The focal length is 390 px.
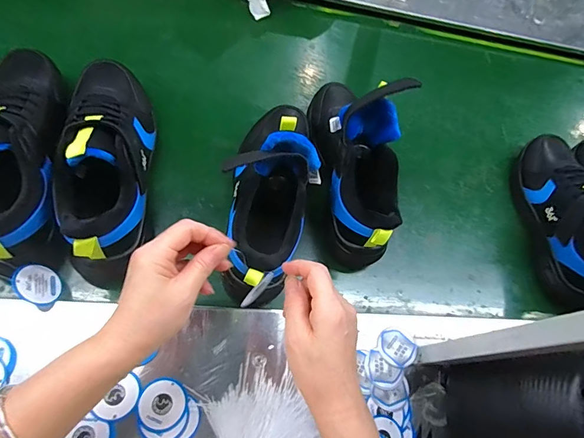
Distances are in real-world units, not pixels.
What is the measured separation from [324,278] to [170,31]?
0.51 metres

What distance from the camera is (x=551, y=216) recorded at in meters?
0.58

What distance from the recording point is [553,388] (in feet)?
1.15

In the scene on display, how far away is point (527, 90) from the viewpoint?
0.76 metres

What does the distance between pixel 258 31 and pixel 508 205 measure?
0.51 m

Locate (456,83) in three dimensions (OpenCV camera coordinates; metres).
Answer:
(0.303, -0.250, 0.722)

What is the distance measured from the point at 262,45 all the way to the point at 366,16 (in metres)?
0.22

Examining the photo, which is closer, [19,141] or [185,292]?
[185,292]

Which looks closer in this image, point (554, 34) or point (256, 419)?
point (256, 419)

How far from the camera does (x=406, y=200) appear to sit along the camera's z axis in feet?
1.97

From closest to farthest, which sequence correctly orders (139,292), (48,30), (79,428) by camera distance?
(139,292) → (79,428) → (48,30)

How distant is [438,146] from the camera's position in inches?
25.72

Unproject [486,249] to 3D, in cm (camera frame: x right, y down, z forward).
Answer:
(29.9, 4.8, 60.0)

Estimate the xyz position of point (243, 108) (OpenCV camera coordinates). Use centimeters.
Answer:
(-7.5, -17.3, 61.0)

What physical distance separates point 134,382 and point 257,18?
591 mm

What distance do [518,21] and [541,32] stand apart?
5.7cm

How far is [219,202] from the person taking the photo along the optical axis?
1.749 feet

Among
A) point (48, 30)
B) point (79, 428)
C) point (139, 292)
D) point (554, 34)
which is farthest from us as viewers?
point (554, 34)

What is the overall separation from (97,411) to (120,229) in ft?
0.58

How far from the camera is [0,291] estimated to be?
16.84 inches

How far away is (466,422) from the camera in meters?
0.43

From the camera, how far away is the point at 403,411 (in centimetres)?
44.7

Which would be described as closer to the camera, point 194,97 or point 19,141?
point 19,141
